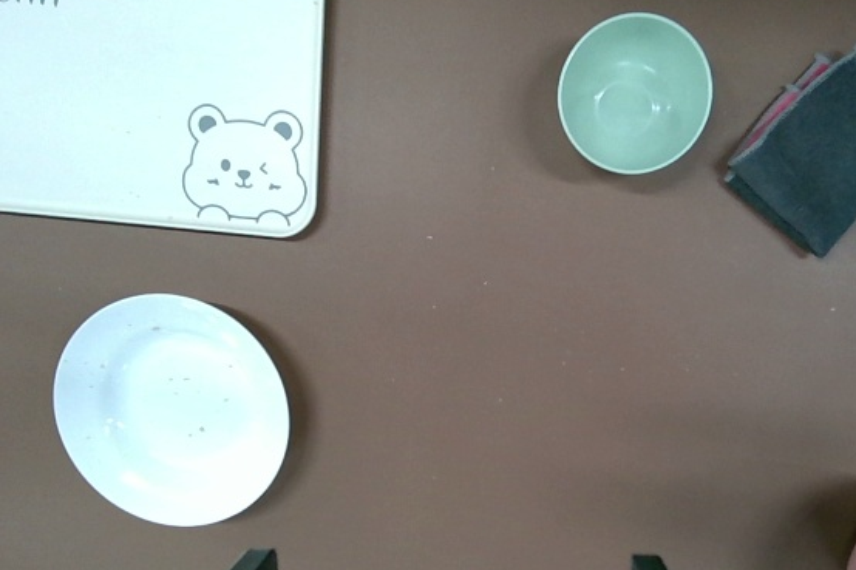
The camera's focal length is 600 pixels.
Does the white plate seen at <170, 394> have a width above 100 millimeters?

Yes

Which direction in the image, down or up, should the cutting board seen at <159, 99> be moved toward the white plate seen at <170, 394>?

Down

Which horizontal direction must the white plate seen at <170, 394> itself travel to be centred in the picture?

Right

